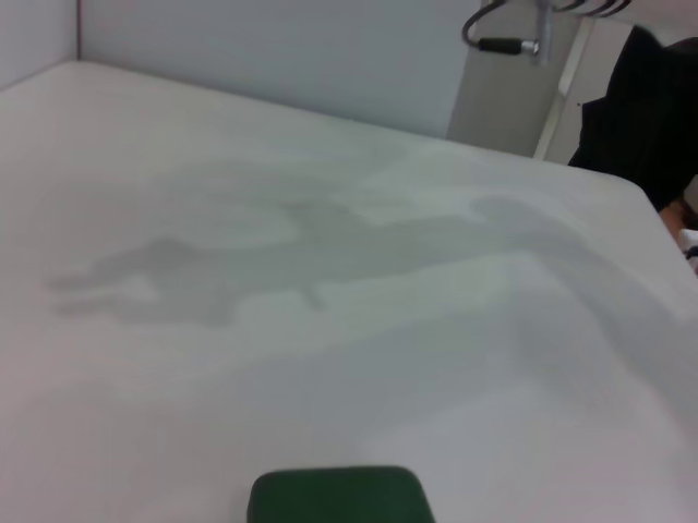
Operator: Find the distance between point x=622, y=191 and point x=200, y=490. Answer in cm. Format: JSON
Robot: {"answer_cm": 53.1}
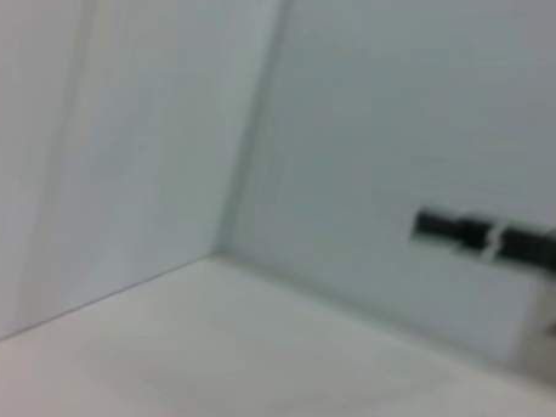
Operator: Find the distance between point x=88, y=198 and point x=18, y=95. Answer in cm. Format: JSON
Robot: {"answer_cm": 15.5}
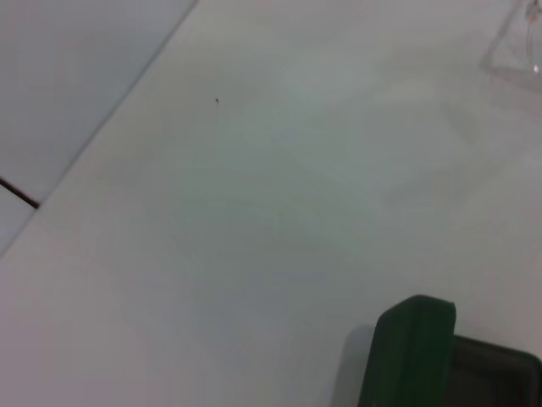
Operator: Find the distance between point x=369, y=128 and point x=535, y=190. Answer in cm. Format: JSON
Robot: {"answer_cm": 10.6}
